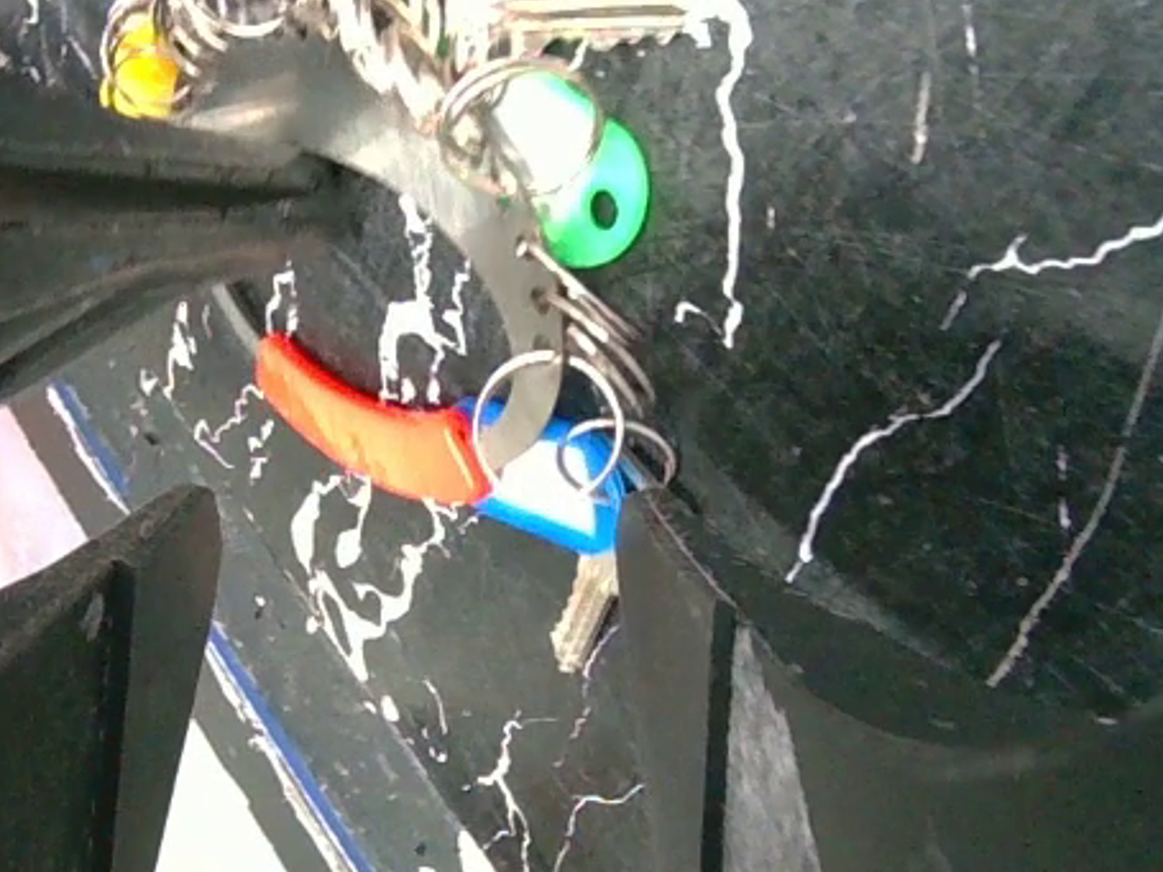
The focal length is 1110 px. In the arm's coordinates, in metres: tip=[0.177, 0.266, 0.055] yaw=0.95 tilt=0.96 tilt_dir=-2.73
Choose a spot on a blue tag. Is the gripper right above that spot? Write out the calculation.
Blue tag: pixel (538, 505)
Going straight down, the gripper lands at: (609, 423)
Error right in the image ~ -0.014 m
Error up in the image ~ -0.021 m
Image right, in the arm's axes = (cos(yaw), sin(yaw)) = (cos(0.95), sin(0.95)) = (0.582, 0.813)
Image up, in the arm's axes = (-sin(yaw), cos(yaw)) = (-0.813, 0.582)
Move = error right * image right + error up * image up = -0.014 * (0.582, 0.813) + (-0.021) * (-0.813, 0.582) = (0.009, -0.024) m
New position = tip + move = (0.177, 0.266) + (0.009, -0.024) = (0.186, 0.242) m
Distance to move = sqrt(0.009**2 + (-0.024)**2) = 0.026 m
Lined up (within 0.02 m)? 0.026 >= 0.02, so no
